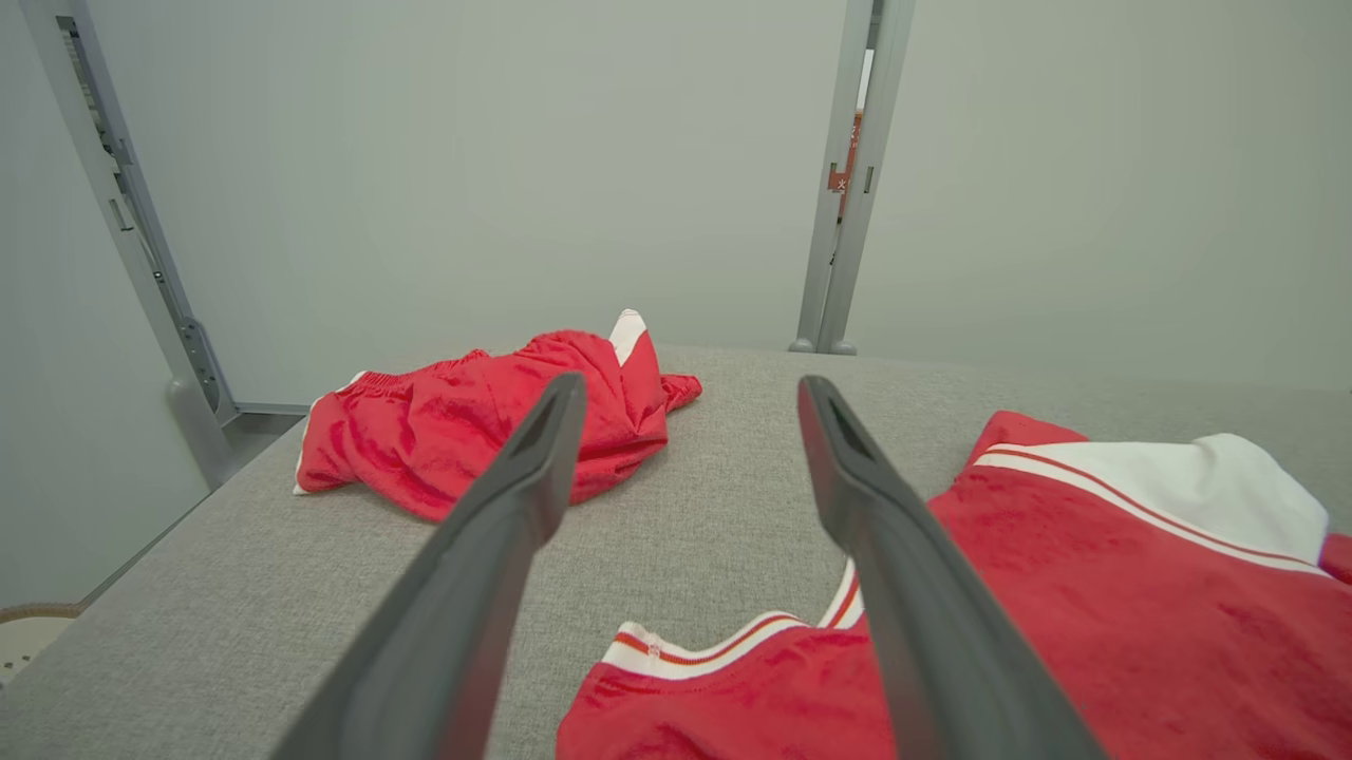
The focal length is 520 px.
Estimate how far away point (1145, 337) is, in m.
0.765
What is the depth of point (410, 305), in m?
0.780
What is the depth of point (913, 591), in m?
0.063
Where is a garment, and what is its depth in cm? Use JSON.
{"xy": [406, 431], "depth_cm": 30.1}
